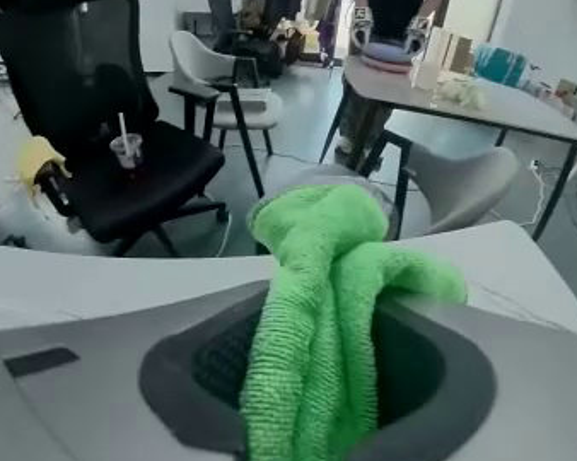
1. Please report the distance between the lens and the cloth at (x=314, y=284).
0.087 m
2. Can you tell if point (x=437, y=89) is more than 0.4 m away from the camera? Answer yes or no.
yes
3. Check if point (x=210, y=52) is closer to camera than point (x=301, y=251). Answer yes or no.
no
4. What's the distance from my viewpoint to point (x=219, y=16)?
1.972 m
5. What distance separates point (x=371, y=75) from the camera?
0.797 m
6. Which of the two, point (x=284, y=130) or point (x=291, y=0), is further from the camera?
point (x=291, y=0)
